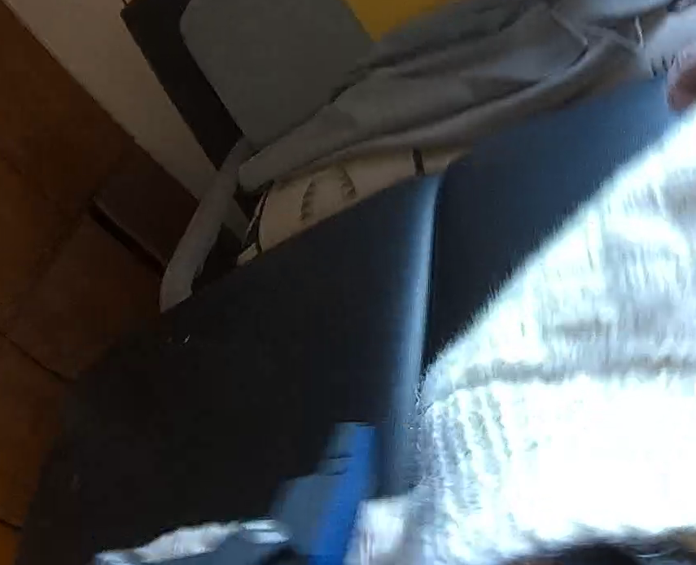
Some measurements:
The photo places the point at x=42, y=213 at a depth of 109 cm.
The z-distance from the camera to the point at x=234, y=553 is 7 cm.
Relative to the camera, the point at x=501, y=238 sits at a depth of 36 cm.
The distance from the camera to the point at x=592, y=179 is 33 cm.
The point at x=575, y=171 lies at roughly 35 cm from the camera.
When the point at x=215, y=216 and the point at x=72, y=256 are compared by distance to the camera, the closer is the point at x=215, y=216.
